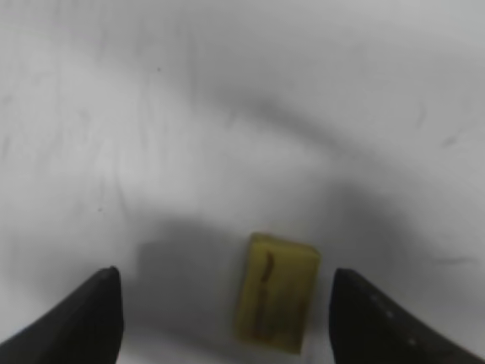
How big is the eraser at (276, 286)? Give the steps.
Real size ≈ 3.3 cm
Edge pixels: (264, 346), (287, 241)
Size in pixels = √((287 - 264)² + (346 - 241)²) = 107 px
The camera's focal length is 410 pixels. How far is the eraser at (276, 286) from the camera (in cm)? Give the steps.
Depth = focal length · real size / size in pixels = 410 · 3.3 / 107 = 12.6 cm
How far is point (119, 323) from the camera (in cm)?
11.7
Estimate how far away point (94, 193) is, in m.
0.138
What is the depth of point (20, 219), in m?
0.140
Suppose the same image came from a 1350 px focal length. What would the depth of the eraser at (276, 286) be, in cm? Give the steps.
Depth = focal length · real size / size in pixels = 1350 · 3.3 / 107 = 41.6 cm
